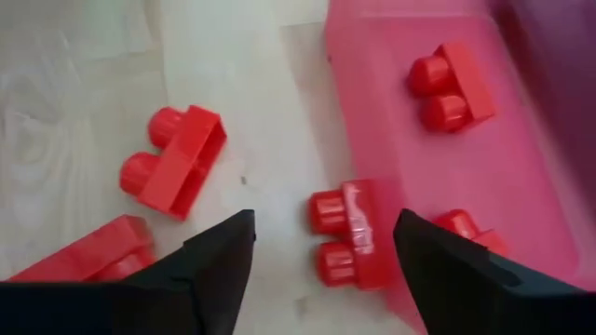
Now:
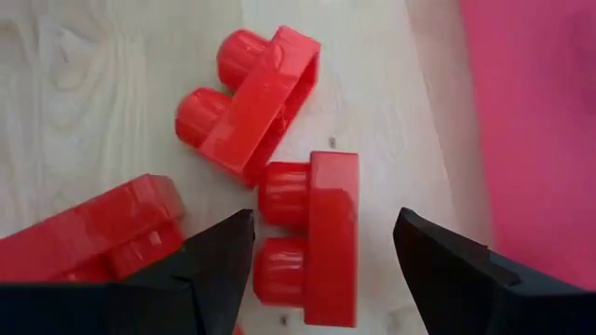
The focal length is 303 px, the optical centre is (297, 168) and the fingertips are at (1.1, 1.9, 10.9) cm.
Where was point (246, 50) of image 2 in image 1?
[169, 122]
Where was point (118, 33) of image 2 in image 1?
[70, 116]
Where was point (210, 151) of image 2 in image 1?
[147, 197]
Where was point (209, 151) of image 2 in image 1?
[146, 197]
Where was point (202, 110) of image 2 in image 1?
[139, 168]
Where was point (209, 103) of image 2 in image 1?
[144, 163]
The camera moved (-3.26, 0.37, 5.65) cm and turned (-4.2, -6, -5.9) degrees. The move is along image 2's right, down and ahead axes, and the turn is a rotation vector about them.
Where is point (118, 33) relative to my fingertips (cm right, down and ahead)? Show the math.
In image 1: (70, 116)
Lens distortion: small
Without the rotation = (70, 116) rotated by (4.2, 6, 5.9) degrees = (120, 77)
Shift in y = 77 - 33 = 44 px
Pixels from centre = 77 - 168 = -91 px
Depth = (focal length * move down - pixels from centre * move ahead) / shift = (303 * 0.37 - (-91) * 5.65) / 44 = (112.11 - (-514.15)) / 44 = 626.26 / 44 = 14.2 cm
Right of the camera = (x - centre x) * depth / focal length = (118 - 297) * 14.2 / 303 = -8.4 cm
Down from the camera = (y - centre y) * depth / focal length = (33 - 168) * 14.2 / 303 = -6.3 cm
From the fingertips = (right, down, depth) - fingertips = (-8.4, -6.3, 14.2) - (1.1, 1.9, 10.9) = (-9.5, -8.2, 3.3) cm
Would the fingertips close on that exact spot? no
